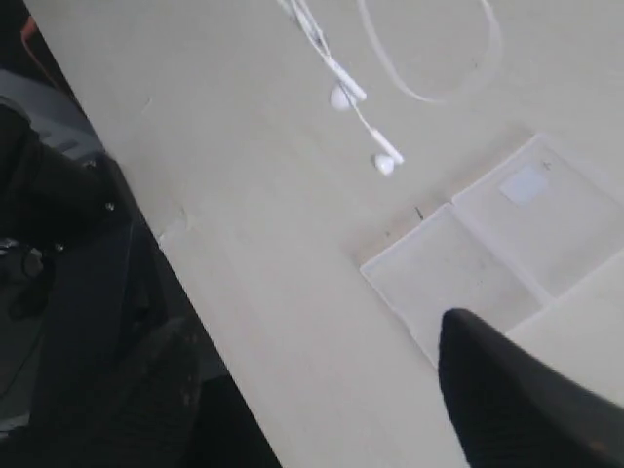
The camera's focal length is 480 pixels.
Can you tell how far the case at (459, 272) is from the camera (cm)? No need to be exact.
39 centimeters from the camera.
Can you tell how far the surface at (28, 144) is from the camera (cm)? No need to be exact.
46 centimeters from the camera.
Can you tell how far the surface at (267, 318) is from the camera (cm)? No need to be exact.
43 centimeters from the camera.
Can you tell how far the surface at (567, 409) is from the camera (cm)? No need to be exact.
7 centimeters from the camera.
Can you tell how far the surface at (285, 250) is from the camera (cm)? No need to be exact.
45 centimeters from the camera.
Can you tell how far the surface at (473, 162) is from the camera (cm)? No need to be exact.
42 centimeters from the camera.
